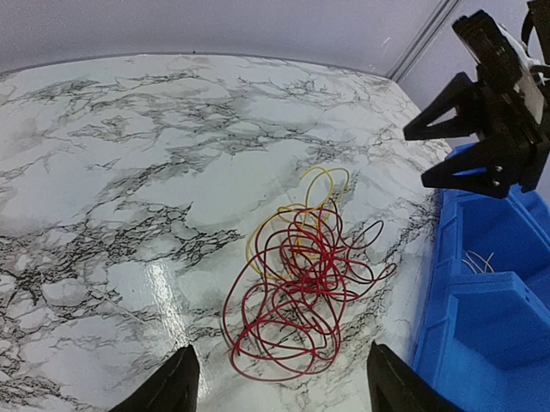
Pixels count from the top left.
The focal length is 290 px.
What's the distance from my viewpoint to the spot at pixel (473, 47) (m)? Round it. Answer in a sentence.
Seen from the camera, the spot at pixel (473, 47) lies at a depth of 0.13 metres.
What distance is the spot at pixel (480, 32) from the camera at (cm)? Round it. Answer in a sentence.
The estimated depth of the spot at pixel (480, 32) from the camera is 12 centimetres.
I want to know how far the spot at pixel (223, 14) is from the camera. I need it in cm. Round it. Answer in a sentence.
In camera coordinates, the spot at pixel (223, 14) has a depth of 39 centimetres.
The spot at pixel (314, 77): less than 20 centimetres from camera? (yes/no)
no
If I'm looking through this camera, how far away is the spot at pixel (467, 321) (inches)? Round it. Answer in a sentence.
The spot at pixel (467, 321) has a depth from the camera of 10 inches.
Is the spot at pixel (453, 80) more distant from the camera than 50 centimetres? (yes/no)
no
